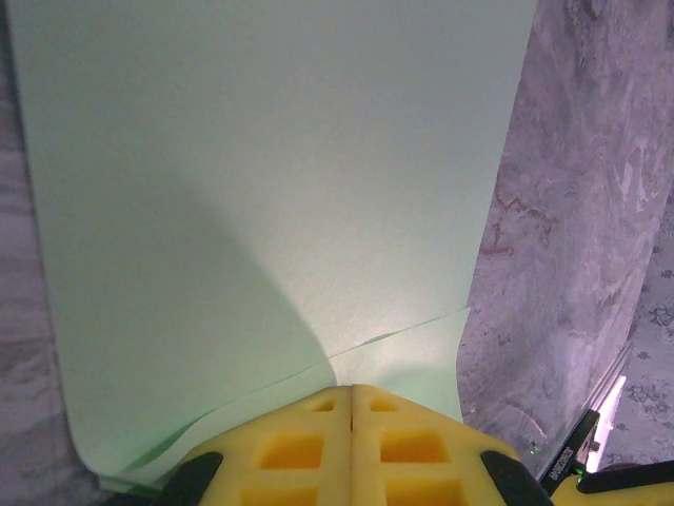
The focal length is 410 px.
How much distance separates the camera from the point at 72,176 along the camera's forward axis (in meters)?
0.045

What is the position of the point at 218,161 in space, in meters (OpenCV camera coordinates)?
(-0.017, -0.013, 0.057)

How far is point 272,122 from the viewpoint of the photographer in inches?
2.46

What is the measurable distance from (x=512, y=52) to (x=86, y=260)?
0.368 ft

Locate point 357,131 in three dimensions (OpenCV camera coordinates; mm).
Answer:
(3, -22, 76)

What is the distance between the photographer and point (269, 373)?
7.5 centimetres

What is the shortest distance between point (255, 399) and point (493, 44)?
9.8 centimetres

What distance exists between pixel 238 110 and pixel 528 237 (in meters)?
0.130

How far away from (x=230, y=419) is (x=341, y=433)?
1.9cm

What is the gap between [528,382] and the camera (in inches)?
8.12

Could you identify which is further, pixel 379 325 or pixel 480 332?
pixel 480 332

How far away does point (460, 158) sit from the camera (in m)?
0.104

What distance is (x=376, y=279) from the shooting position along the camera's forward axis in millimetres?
91

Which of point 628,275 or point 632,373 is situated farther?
point 632,373

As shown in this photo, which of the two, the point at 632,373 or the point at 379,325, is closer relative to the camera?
the point at 379,325

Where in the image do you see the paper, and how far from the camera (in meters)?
(263,158), 0.063 meters

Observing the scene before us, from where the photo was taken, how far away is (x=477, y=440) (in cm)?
6.6

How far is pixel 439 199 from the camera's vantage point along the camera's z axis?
4.00 inches
